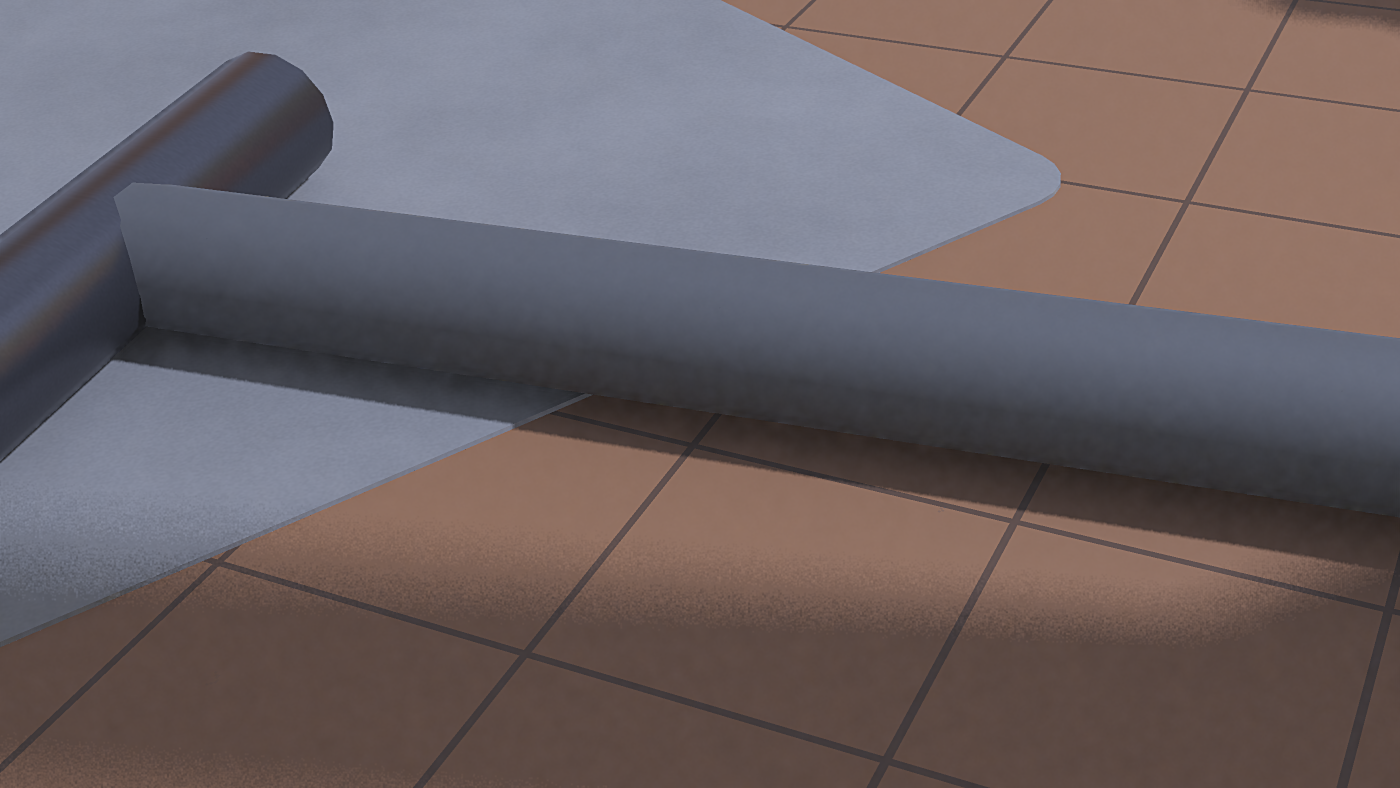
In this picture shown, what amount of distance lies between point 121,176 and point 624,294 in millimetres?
97

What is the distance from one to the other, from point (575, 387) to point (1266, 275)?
12.3 cm

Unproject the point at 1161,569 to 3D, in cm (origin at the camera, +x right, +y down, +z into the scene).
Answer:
(6.4, 2.5, 26.0)

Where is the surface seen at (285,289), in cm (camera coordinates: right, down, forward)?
(-6.7, -1.7, 30.0)

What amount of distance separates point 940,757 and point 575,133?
0.620 feet

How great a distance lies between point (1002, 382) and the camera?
0.265 meters

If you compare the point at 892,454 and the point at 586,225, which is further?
the point at 586,225

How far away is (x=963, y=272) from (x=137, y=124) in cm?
18.4

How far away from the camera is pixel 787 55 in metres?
0.410

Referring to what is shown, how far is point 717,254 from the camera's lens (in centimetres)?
28.9

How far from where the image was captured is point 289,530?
27.8 centimetres

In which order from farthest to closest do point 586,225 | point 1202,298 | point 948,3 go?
1. point 948,3
2. point 586,225
3. point 1202,298

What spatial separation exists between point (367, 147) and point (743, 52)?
0.286 ft

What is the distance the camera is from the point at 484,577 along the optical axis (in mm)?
266

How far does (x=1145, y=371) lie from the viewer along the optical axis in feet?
0.851

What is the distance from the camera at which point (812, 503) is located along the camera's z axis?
0.276 metres

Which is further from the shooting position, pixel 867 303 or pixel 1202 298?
pixel 1202 298

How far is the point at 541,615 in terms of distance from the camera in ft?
0.848

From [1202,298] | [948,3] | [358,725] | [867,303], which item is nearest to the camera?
[358,725]

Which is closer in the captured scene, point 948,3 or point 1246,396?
point 1246,396

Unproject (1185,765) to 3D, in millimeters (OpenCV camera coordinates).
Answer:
(60, 46, 229)

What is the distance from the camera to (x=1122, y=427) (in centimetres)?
26.1

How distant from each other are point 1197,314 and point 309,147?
175mm
